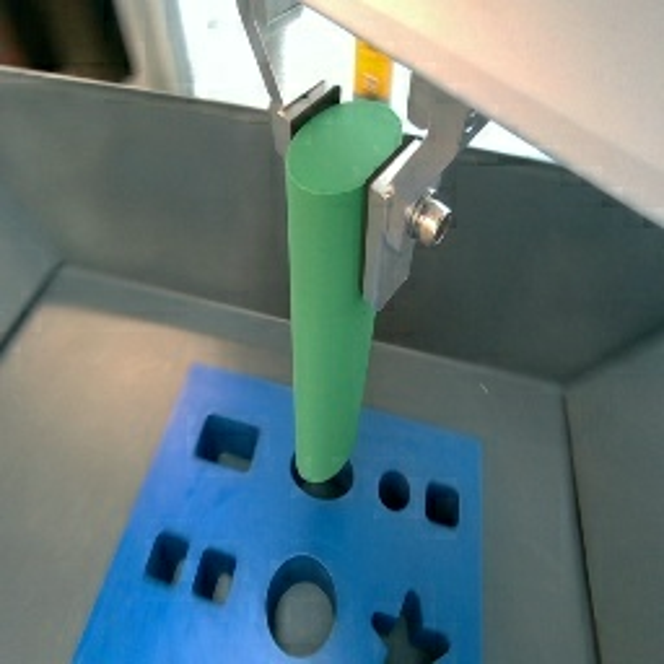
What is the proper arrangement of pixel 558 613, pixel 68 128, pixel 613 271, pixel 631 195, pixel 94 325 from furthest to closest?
1. pixel 94 325
2. pixel 68 128
3. pixel 613 271
4. pixel 558 613
5. pixel 631 195

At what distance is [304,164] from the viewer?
112mm

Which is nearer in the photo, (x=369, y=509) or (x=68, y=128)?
(x=369, y=509)

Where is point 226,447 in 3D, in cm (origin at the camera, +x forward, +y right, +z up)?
(33.8, -8.2, -7.3)

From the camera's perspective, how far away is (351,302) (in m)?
0.136

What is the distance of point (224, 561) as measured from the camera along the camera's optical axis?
0.884ft

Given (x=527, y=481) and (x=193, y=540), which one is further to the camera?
(x=527, y=481)

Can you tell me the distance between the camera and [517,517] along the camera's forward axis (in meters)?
0.321

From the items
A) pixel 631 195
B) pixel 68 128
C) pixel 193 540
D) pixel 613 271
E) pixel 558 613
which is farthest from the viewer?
pixel 68 128

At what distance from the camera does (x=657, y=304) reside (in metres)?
0.321

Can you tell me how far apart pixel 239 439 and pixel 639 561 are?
29.3 cm

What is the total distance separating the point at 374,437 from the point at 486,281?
148 millimetres

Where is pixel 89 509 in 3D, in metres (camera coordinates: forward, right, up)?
(0.320, -0.188, -0.107)

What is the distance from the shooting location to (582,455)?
335mm

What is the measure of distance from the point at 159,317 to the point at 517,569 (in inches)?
14.37

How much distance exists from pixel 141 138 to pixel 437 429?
0.311 metres

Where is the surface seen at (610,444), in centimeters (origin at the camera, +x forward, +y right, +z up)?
(32.1, 23.0, -6.8)

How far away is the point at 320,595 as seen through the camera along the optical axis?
29.0cm

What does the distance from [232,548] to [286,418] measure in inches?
3.09

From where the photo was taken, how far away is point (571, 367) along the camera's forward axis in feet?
1.205

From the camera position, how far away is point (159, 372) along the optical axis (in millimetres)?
384

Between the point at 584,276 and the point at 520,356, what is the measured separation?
7.7 centimetres
